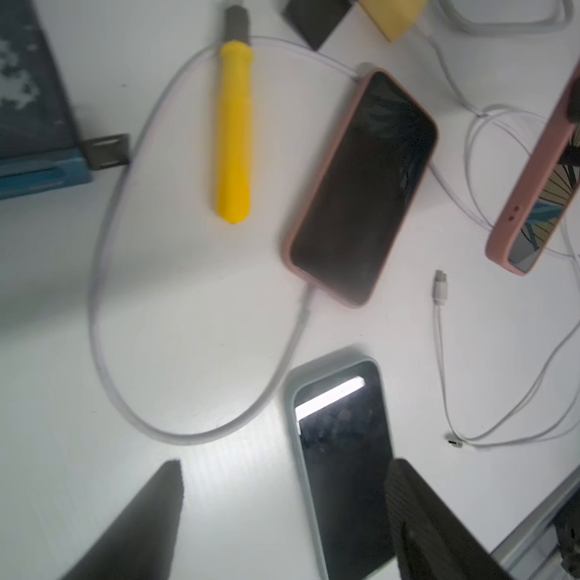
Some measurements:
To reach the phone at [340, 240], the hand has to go right.
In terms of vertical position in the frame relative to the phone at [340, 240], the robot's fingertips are further down.
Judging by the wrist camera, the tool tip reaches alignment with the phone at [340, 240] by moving up.
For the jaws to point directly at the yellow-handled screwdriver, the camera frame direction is up.
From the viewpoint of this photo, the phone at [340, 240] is 218 mm away.
